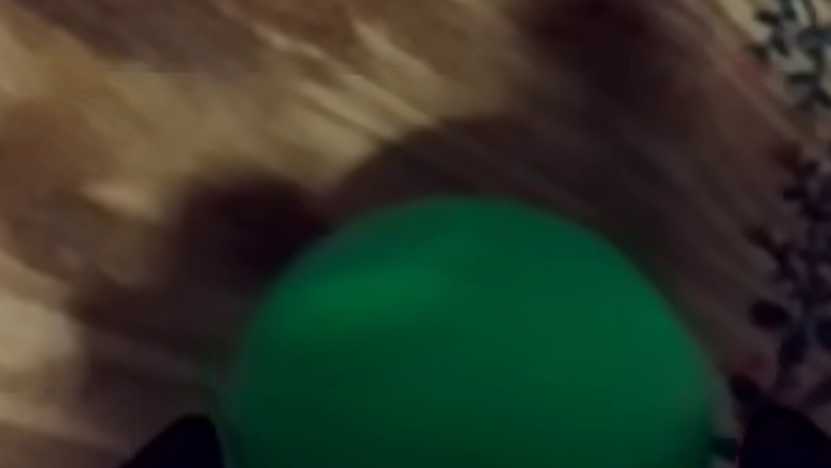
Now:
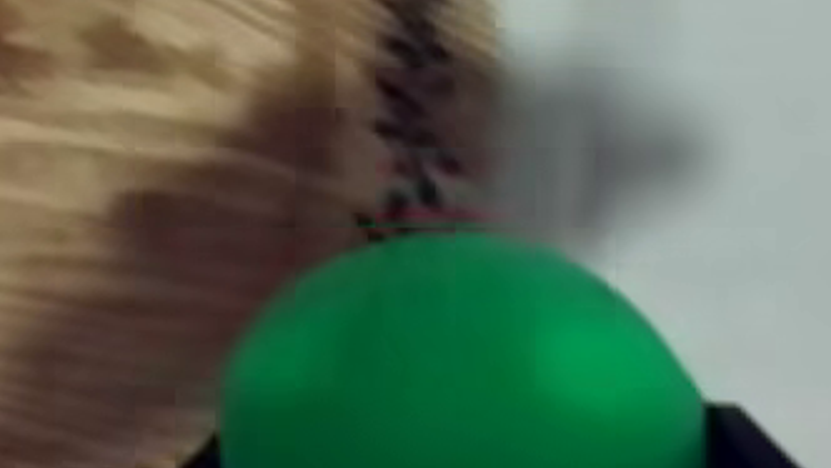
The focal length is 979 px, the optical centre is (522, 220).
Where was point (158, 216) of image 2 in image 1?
out of view
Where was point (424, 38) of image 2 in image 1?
[819, 306]
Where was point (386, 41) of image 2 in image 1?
[758, 301]
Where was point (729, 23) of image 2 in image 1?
out of view
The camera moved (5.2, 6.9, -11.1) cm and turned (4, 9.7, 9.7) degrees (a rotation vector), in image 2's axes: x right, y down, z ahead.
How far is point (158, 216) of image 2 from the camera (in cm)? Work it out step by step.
Same point in image 1: out of view, so can't triangulate
Depth by eye ≈ 26.1 cm
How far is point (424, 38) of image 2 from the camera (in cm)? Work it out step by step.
Same point in image 1: (819, 306)
Lens distortion: too large to triangulate
Depth by eye ≈ 26.8 cm
